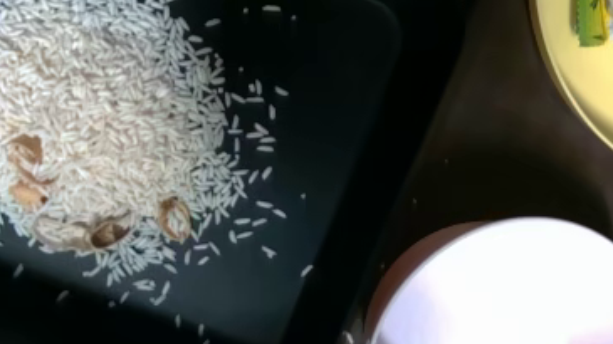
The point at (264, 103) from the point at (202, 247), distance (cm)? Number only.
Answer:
6.6
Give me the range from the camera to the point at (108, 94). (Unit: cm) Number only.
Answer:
20.7
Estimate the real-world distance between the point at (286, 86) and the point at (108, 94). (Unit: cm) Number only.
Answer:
7.1
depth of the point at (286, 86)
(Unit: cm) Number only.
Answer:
22.8
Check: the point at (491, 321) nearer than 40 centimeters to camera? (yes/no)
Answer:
Yes.
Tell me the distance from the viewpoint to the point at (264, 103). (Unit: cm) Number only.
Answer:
22.7
